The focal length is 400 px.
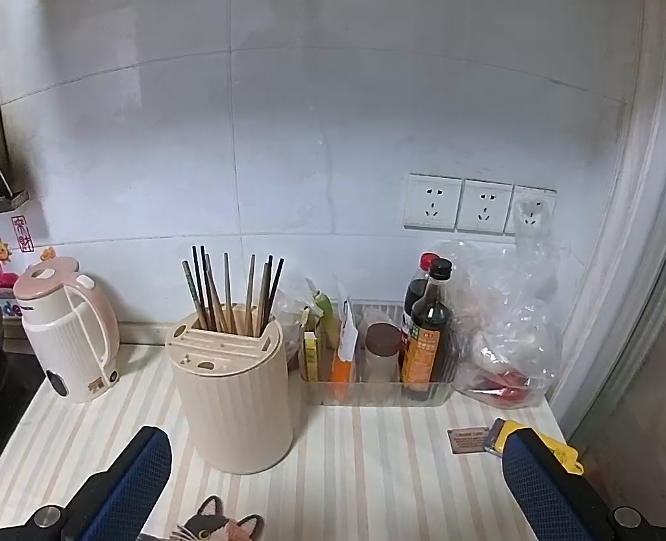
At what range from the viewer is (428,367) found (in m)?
0.602

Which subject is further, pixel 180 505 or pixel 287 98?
pixel 287 98

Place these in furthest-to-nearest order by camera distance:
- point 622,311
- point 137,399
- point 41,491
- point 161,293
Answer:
point 161,293 → point 137,399 → point 622,311 → point 41,491

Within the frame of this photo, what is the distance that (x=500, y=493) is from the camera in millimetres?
482

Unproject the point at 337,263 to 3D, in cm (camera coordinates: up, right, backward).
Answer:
(1.2, 0.8, -68.0)

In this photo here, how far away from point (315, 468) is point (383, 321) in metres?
0.278

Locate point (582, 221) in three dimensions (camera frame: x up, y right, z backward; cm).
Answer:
(10.0, 45.0, -62.7)

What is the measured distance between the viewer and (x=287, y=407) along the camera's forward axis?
0.515m

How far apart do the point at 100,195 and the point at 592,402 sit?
3.171ft

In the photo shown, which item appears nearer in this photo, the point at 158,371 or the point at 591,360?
the point at 591,360

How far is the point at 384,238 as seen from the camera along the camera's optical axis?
655 millimetres

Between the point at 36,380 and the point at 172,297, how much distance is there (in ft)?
1.155

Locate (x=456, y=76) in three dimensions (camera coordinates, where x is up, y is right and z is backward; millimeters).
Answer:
(287, 176, -519)

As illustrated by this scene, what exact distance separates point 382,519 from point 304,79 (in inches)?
24.14

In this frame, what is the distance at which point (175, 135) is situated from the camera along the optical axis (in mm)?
562

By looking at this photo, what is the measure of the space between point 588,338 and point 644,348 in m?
0.109

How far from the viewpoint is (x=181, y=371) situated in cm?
42.2

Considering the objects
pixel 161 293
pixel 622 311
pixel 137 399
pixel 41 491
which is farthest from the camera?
pixel 161 293

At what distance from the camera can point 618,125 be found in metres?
0.506

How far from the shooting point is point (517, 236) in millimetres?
639

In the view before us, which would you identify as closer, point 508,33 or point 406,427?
point 508,33

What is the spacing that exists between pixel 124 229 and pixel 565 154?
2.492 feet

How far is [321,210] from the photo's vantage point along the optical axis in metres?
0.632
